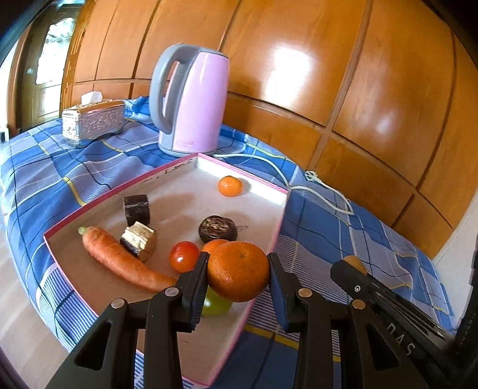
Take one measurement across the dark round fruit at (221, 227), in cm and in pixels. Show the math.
True size ≈ 4.2 cm
Endpoints: (198, 230), (237, 226)
Size in pixels = √((237 - 198)² + (230 - 226)²) = 39 px
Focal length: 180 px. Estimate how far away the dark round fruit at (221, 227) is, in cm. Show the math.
Depth = focal length · true size / size in pixels = 180 · 4.2 / 39 = 19.4 cm
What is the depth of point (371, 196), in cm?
47.6
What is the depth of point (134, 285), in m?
0.133
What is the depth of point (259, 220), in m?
0.269
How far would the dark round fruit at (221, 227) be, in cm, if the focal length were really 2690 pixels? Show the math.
Depth = focal length · true size / size in pixels = 2690 · 4.2 / 39 = 289.7 cm
